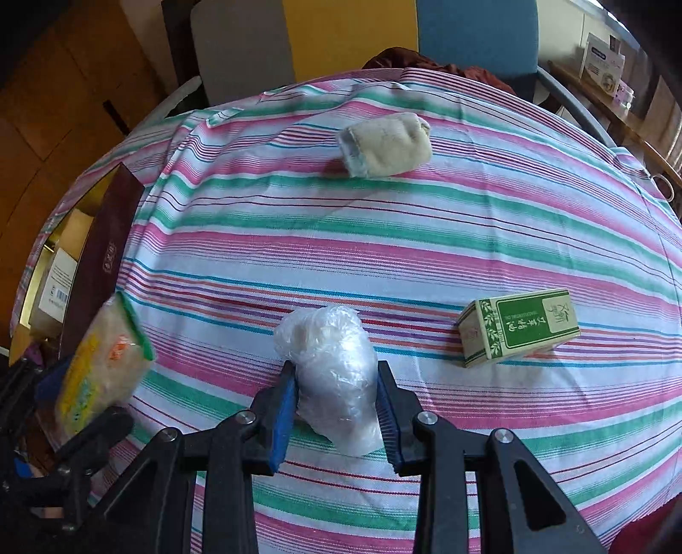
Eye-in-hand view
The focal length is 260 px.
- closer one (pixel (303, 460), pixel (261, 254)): pixel (303, 460)
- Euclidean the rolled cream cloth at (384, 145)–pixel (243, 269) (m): 0.13
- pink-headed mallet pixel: no pink-headed mallet in view
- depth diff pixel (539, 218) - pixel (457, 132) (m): -0.05
